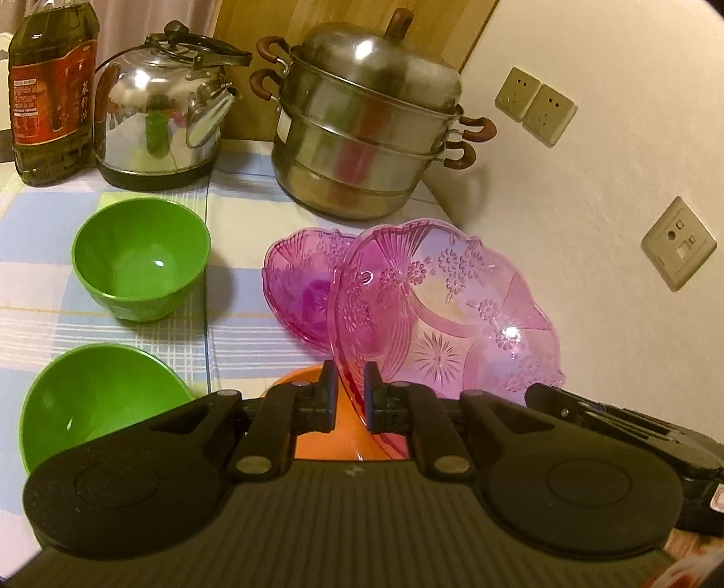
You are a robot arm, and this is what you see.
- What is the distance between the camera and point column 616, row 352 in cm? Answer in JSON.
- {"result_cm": 36.0}
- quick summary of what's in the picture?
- A black robot gripper holds a translucent pink dish over a table with green bowls, another pink dish, an orange item, a kettle, a steamer pot and a bottle of dark liquid, next to a wall with outlets.
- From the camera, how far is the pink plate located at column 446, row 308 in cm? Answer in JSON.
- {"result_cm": 24.1}
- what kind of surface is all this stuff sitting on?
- It's sitting on a surface covered with a light striped or checked cloth.
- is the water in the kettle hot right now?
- I can't tell from a photo whether the kettle has water in it or how hot it is.
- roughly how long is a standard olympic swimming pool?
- 50 metres
